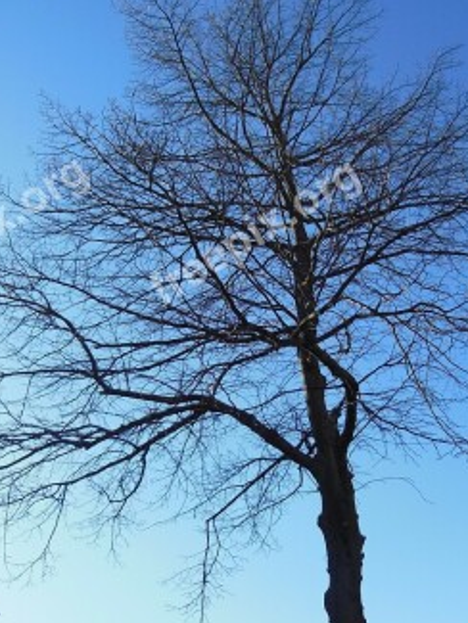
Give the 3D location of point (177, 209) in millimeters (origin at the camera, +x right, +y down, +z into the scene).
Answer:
(-593, -1088, 9552)

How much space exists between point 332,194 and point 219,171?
50.5 inches

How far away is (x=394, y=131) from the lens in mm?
9951

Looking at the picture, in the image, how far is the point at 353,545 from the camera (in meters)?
9.00

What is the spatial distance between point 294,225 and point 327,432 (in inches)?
92.1

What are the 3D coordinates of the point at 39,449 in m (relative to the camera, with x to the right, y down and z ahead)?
(-1.93, 1.37, 9.12)

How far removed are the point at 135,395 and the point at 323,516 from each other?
7.67ft

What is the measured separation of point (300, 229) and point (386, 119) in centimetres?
160

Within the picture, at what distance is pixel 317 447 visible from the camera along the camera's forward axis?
31.6 feet

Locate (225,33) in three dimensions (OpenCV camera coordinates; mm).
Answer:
(-98, -3427, 10945)

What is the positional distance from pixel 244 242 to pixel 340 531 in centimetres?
322

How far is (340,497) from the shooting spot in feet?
30.2

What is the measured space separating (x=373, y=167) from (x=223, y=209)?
5.66 feet

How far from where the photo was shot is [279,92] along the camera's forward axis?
1099 cm

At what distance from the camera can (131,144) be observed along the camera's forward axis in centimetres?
983

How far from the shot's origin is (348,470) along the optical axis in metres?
9.69

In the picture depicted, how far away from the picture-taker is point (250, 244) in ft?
32.0

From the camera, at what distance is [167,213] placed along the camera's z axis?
31.6 ft
